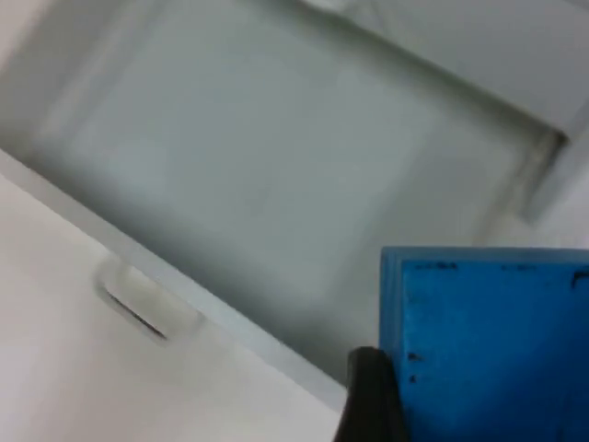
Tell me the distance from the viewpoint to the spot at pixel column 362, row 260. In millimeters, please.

369 millimeters

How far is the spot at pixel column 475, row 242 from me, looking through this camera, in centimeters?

37.2 centimeters

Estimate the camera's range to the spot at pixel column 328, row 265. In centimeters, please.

36.7 centimeters

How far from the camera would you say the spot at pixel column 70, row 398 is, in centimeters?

34.0 centimeters

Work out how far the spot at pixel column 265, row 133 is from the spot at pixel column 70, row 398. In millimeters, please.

214 millimeters

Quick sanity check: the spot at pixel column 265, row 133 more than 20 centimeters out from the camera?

Yes

